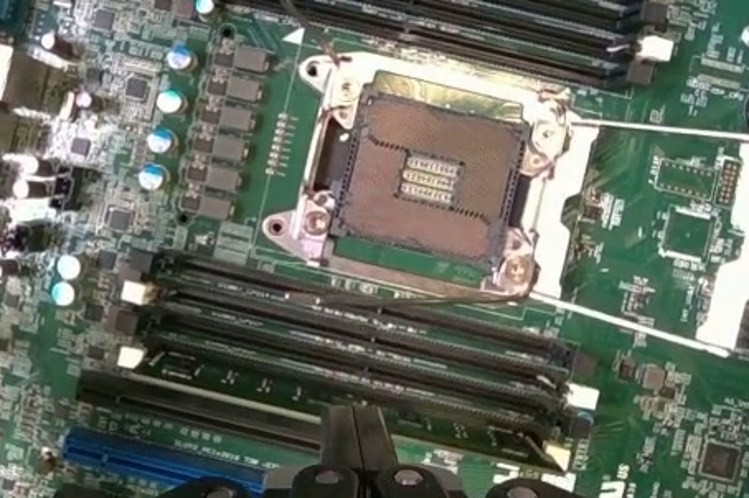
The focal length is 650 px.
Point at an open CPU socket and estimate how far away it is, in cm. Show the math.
Pixel: (429, 173)
Endpoints: (310, 149), (563, 207)
Span in the image = √((563 - 310)² + (207 - 149)²) = 260 px
True span ≈ 8.6 cm
Depth = focal length × true span / span in the image = 650 × 8.6 / 260 = 21.5 cm
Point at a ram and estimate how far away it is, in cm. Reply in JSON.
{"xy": [479, 419], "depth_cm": 22.2}
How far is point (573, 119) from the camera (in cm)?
22.5
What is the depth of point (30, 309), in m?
0.229
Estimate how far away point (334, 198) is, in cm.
22.5
